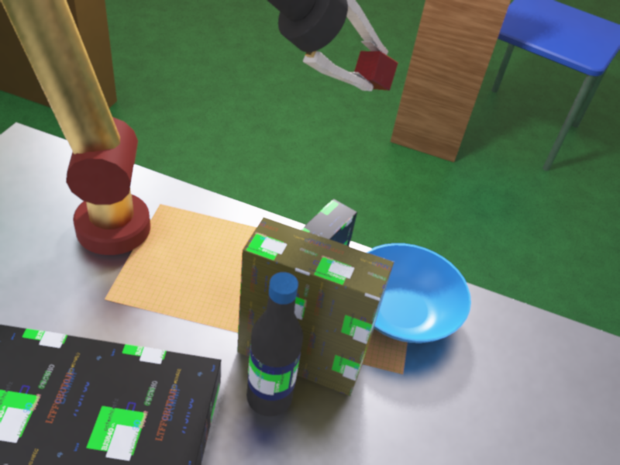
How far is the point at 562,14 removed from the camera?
2.498 metres

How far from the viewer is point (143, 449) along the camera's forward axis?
722 millimetres

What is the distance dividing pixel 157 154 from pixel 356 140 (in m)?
0.765

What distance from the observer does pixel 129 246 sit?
0.980 metres

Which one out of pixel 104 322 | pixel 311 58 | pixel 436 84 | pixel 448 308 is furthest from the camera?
pixel 436 84

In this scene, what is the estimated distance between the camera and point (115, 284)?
0.945m

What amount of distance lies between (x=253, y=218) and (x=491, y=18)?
1.413 meters

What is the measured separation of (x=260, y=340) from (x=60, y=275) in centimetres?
38.1

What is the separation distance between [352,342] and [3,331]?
43.3cm

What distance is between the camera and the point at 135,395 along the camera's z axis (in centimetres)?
76.7

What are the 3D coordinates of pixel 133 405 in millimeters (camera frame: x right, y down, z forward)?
(-206, 202, 758)

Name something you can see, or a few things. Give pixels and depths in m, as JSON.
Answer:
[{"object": "bottle", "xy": [275, 349], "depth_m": 0.726}, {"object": "bowl", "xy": [421, 295], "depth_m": 0.990}, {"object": "box", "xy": [322, 300], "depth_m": 0.748}, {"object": "block", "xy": [377, 69], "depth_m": 0.823}]

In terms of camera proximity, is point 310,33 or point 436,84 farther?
point 436,84

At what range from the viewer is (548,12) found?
249.9 cm

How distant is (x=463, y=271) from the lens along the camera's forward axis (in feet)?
6.988

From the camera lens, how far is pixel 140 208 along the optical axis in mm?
1009

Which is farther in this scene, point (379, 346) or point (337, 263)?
point (379, 346)

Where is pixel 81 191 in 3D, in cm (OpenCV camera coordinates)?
(-31.5, -5.7, 89.5)
